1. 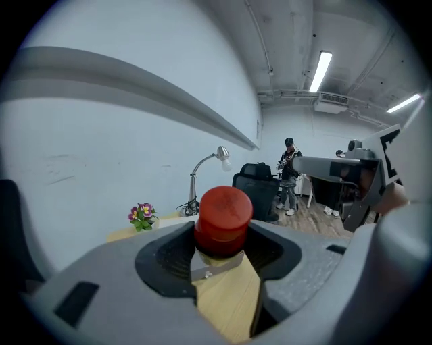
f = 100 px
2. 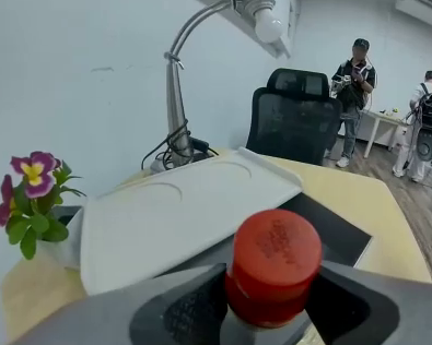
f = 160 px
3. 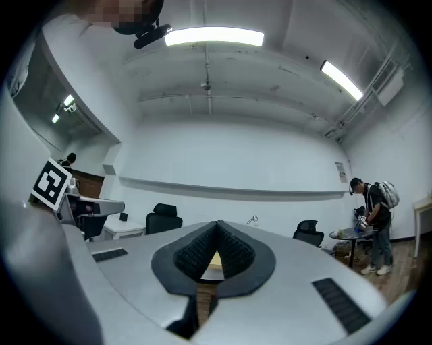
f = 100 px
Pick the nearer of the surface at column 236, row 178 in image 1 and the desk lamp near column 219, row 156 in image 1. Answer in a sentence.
Comparing the surface at column 236, row 178 in image 1 with the desk lamp near column 219, row 156 in image 1, the nearer to the camera is the desk lamp near column 219, row 156 in image 1.
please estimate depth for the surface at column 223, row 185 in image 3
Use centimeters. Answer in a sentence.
The surface at column 223, row 185 in image 3 lies at roughly 150.6 centimetres from the camera.
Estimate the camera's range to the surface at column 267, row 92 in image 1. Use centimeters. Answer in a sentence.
The depth of the surface at column 267, row 92 in image 1 is 239.8 centimetres.
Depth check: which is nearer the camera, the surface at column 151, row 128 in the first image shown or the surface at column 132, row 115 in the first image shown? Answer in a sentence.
For the surface at column 151, row 128 in the first image shown versus the surface at column 132, row 115 in the first image shown, closer to the camera is the surface at column 132, row 115 in the first image shown.
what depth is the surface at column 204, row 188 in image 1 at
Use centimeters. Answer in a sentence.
The surface at column 204, row 188 in image 1 is at a depth of 117.2 centimetres.
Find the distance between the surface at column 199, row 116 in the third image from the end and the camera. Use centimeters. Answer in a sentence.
The depth of the surface at column 199, row 116 in the third image from the end is 93.8 centimetres.
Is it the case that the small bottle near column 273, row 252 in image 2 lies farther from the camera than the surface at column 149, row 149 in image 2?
No.
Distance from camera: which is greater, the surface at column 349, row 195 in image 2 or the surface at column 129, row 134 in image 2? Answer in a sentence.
Measured from the camera, the farther of the surface at column 349, row 195 in image 2 and the surface at column 129, row 134 in image 2 is the surface at column 129, row 134 in image 2.
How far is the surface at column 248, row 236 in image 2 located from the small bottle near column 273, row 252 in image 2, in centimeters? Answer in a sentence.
A straight line from the surface at column 248, row 236 in image 2 to the small bottle near column 273, row 252 in image 2 would be 1.2 centimetres long.
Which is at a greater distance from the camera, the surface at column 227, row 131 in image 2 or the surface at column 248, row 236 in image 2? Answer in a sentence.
Between the surface at column 227, row 131 in image 2 and the surface at column 248, row 236 in image 2, the one lying at greater depth is the surface at column 227, row 131 in image 2.
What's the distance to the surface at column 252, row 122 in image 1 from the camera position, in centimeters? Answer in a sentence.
The z-distance from the camera to the surface at column 252, row 122 in image 1 is 218.9 centimetres.
